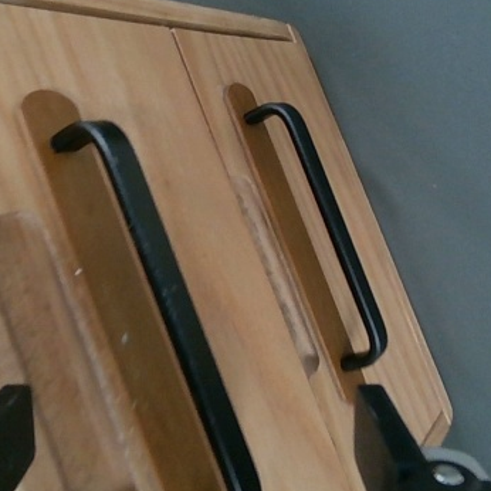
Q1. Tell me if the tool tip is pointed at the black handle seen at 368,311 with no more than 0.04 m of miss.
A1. no

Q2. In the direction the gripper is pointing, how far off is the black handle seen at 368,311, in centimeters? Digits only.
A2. 16

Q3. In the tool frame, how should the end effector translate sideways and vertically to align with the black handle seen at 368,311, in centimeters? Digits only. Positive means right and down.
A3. 9, 3

